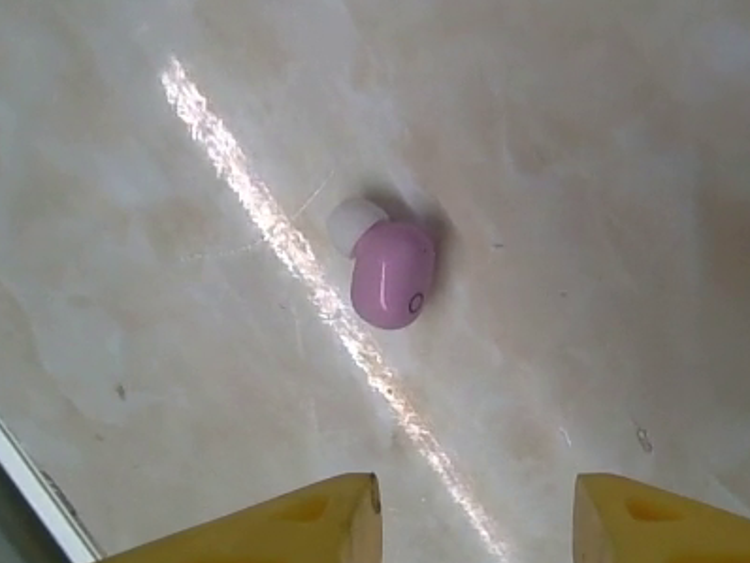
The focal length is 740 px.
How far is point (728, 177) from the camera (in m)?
0.145
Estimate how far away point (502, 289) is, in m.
0.154
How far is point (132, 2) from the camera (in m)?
0.154
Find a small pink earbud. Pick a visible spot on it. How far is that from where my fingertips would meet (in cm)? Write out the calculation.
Where the fingertips would meet: pixel (478, 509), depth ~ 9.3 cm
Small pink earbud: pixel (394, 251), depth ~ 14.3 cm
Forward = object depth - fingertip depth = 14.3 - 9.3 = 5.0 cm
Right of the fingertips ~ -1.6 cm
Down from the fingertips ~ -3.1 cm
Straight-line distance = sqrt(forward**2 + right**2 + down**2) = sqrt(5.0**2 + (-1.6)**2 + (-3.1)**2) = 6.1 cm
